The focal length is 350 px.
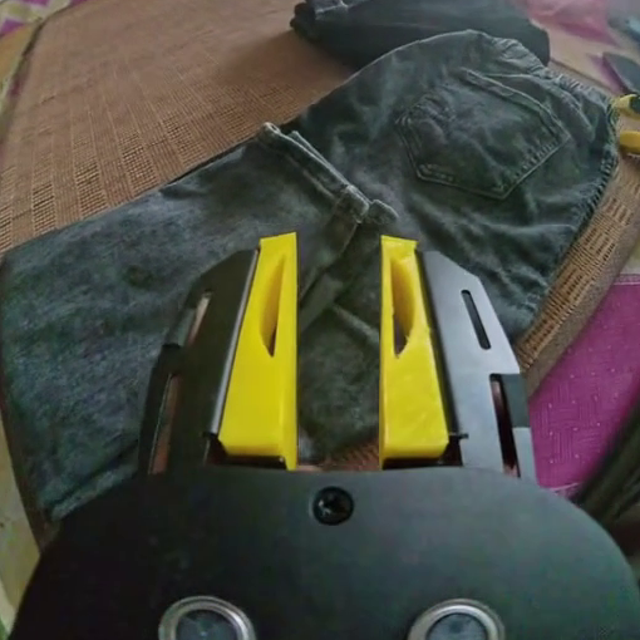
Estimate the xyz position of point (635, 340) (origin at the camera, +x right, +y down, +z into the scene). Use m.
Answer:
(0.304, 0.039, 0.266)

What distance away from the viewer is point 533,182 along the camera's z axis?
0.31 m

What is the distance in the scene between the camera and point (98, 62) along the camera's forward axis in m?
0.60

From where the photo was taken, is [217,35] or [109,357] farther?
[217,35]

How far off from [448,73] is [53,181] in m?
0.58

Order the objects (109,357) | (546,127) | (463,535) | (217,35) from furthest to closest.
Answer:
(217,35) > (546,127) > (109,357) > (463,535)

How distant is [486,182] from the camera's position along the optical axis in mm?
308

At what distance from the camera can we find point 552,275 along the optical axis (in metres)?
0.28

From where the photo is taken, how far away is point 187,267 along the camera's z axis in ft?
0.95

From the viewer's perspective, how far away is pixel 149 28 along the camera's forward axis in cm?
67.6

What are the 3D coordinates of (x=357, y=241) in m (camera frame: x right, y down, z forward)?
(0.031, -0.065, 0.293)

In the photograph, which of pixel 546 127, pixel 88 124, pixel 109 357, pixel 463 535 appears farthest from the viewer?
pixel 88 124

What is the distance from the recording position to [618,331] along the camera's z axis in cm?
27.0

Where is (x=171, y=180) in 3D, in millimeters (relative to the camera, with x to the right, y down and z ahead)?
(-183, -160, 385)

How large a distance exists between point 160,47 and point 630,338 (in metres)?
0.98

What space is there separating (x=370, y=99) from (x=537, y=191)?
21.5 centimetres

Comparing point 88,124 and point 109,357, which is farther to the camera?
point 88,124

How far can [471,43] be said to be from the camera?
0.37 m

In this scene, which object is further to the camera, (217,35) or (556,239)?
(217,35)

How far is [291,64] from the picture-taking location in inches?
19.57

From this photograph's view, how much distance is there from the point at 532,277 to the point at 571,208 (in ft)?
0.38

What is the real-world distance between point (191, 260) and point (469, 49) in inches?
18.34

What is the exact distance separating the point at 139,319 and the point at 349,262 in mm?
178
